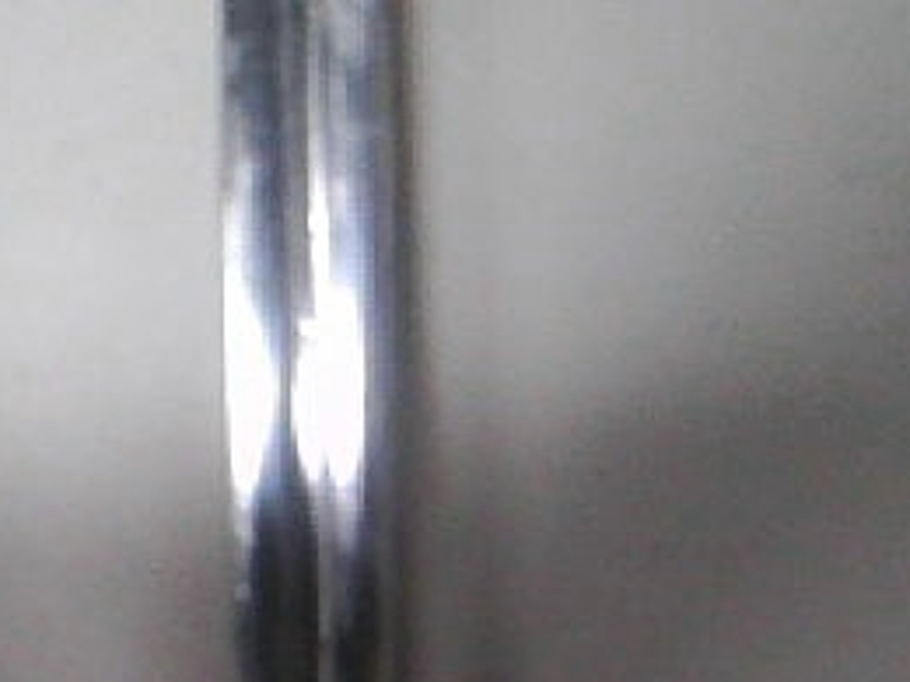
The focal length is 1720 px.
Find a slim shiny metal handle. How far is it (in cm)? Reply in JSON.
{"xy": [309, 309], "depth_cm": 11.4}
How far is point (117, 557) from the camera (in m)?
0.125
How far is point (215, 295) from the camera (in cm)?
11.7
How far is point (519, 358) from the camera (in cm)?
11.4
